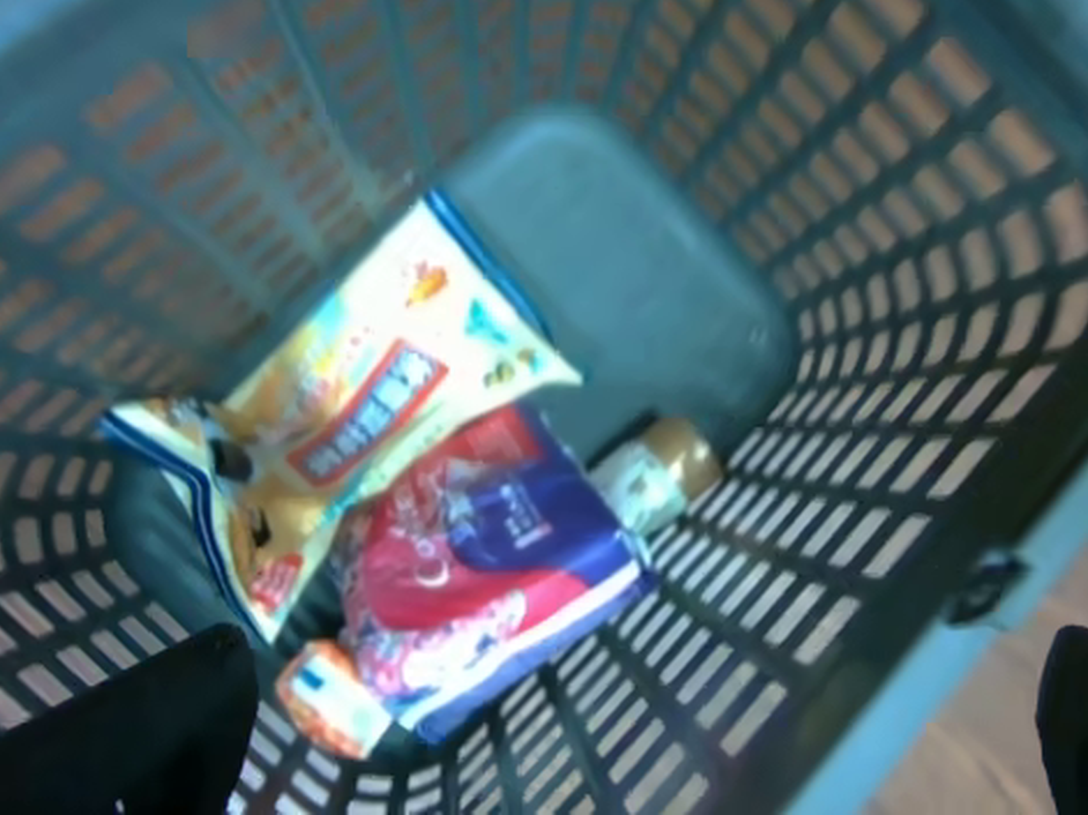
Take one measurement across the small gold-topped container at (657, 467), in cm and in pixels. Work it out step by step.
True span ≈ 4.7 cm
Edges: (632, 439), (685, 509)
Apparent span = √((685 - 632)² + (509 - 439)²) = 88 px
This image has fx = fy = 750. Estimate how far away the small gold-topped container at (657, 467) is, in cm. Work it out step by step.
Depth = focal length × true span / apparent span = 750 × 4.7 / 88 = 40.1 cm
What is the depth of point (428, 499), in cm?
34.1
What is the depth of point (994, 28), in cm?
23.9
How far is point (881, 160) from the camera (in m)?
0.319
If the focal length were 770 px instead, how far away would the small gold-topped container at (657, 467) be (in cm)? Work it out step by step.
Depth = focal length × true span / apparent span = 770 × 4.7 / 88 = 41.1 cm
